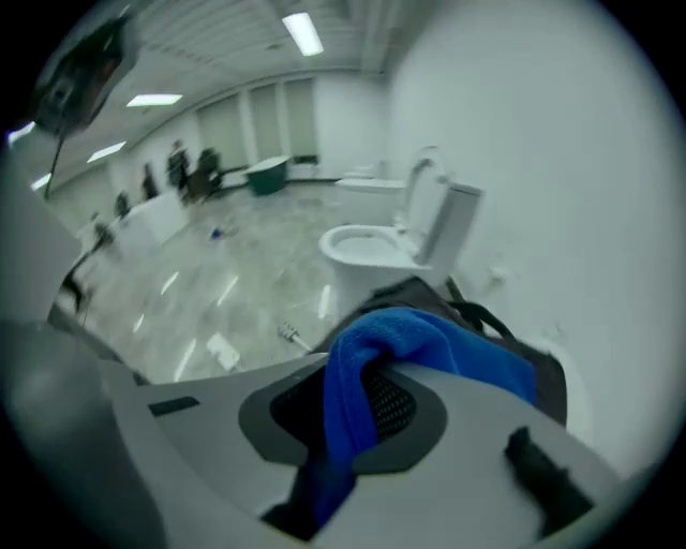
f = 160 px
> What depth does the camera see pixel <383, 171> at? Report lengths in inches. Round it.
The depth is 78 in.
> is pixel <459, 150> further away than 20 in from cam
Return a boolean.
True
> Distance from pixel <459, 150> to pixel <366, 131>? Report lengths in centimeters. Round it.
Close to 288 cm.
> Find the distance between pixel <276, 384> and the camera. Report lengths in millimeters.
The depth is 61 mm.
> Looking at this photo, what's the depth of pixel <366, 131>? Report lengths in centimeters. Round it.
Roughly 270 cm from the viewpoint.
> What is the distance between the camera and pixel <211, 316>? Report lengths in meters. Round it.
Somewhere near 0.75 m.
